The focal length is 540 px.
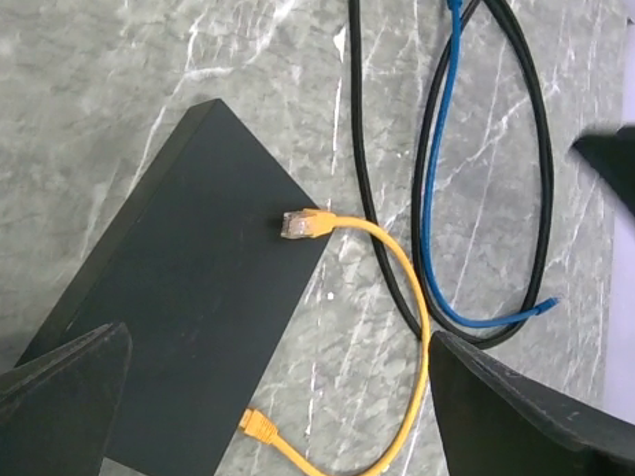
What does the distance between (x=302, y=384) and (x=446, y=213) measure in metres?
0.197

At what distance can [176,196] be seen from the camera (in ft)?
0.760

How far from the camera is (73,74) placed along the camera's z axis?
0.226 metres

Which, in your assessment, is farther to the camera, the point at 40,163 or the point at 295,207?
the point at 295,207

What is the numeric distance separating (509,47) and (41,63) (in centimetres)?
43.9

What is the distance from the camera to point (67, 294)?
0.215 metres

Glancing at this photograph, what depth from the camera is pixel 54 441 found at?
0.101 meters

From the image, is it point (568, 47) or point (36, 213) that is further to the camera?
point (568, 47)

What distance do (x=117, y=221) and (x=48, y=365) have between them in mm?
134

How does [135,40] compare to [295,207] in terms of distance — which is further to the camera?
[295,207]

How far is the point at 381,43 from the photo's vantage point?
0.380 m

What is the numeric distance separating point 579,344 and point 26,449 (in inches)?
27.73

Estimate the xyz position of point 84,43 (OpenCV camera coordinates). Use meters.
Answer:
(-0.099, -0.083, 0.230)

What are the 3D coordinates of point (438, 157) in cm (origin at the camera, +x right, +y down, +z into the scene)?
(9.5, -6.3, 43.2)

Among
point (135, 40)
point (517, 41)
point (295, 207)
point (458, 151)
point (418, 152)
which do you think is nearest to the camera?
point (135, 40)

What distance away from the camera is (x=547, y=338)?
60.1 cm

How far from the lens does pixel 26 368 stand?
10.4cm

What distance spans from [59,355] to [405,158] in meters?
0.323

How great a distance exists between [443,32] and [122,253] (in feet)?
1.092

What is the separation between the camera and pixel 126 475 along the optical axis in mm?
238

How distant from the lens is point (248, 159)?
261 millimetres

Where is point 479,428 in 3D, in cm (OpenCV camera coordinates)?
(3.2, 3.8, 10.5)

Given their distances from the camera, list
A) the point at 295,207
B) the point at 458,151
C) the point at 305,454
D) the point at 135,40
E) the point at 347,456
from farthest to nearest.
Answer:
the point at 458,151, the point at 347,456, the point at 305,454, the point at 295,207, the point at 135,40
